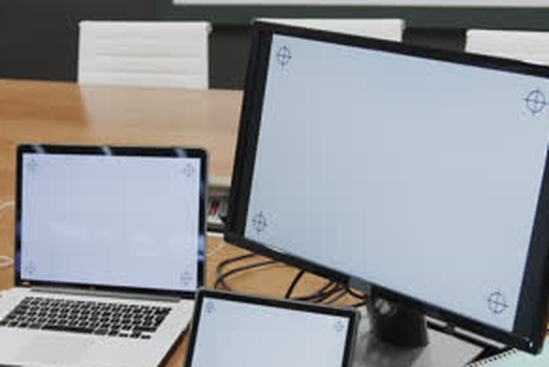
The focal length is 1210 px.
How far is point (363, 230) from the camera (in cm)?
178.1
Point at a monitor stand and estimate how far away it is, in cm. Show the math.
Location: (403, 352)
Endpoints: (356, 345), (469, 362)
Span in pixels = sqrt((469 - 356)^2 + (362 - 345)^2) = 114 px
True span: about 17.5 cm
Depth = focal length * true span / span in pixels = 1210 * 17.5 / 114 = 185.7 cm
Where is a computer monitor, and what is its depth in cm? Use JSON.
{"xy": [410, 185], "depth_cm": 172.2}
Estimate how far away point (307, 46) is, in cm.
180.8
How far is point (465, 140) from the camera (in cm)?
165.9
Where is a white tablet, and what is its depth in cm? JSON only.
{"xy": [269, 362], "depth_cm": 175.9}
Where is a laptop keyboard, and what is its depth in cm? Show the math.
Location: (87, 317)
Endpoints: (2, 319), (162, 320)
Span in pixels = sqrt((162 - 2)^2 + (320 - 319)^2) = 160 px
True span: about 26.1 cm
Depth = focal length * true span / span in pixels = 1210 * 26.1 / 160 = 197.4 cm
